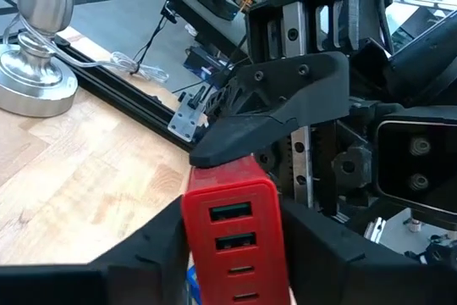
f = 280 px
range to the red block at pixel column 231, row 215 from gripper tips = 2.9 cm
